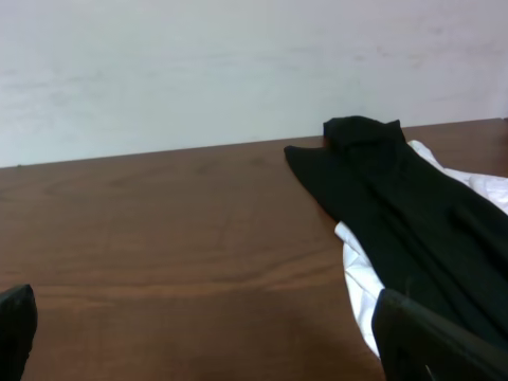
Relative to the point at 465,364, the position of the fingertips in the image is higher.
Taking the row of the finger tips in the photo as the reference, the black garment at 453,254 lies above it.
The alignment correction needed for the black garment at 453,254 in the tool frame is 0.22 m to the right and 0.10 m down.
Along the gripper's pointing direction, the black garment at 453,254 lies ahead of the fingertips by 0.18 m.
